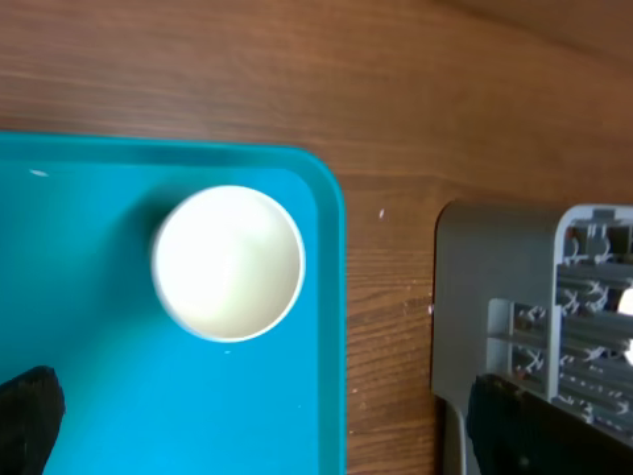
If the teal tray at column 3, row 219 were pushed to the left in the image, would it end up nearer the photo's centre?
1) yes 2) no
2) no
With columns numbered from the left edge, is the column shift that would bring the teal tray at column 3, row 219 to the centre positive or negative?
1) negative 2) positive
2) positive
